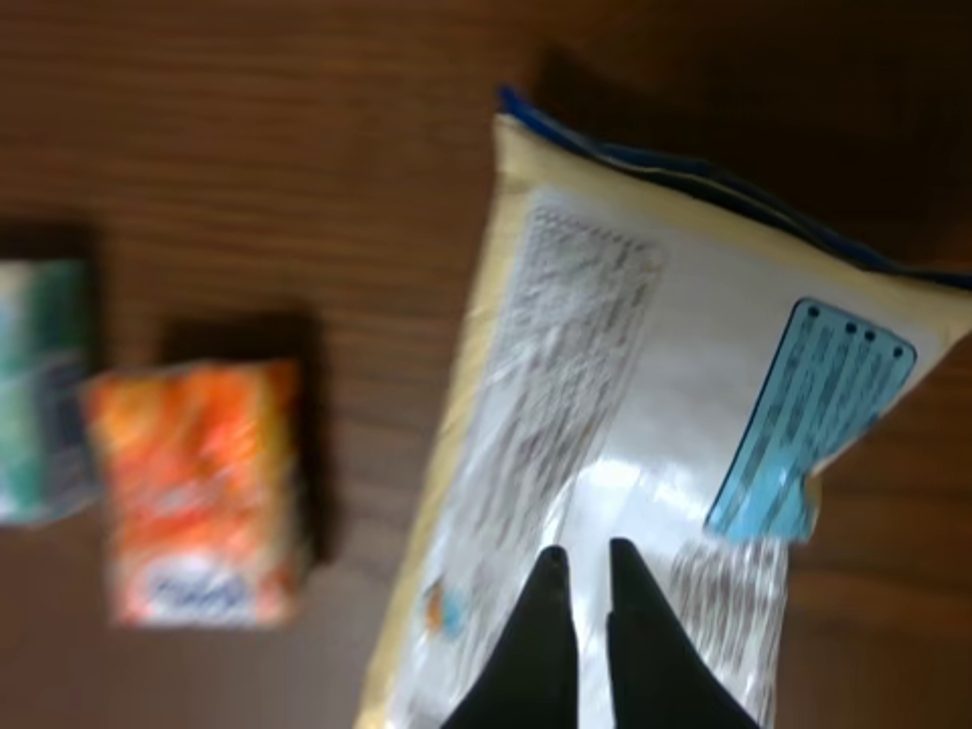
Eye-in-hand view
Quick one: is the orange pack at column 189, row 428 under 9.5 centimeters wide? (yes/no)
yes
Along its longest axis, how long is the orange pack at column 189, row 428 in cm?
7.4 centimeters
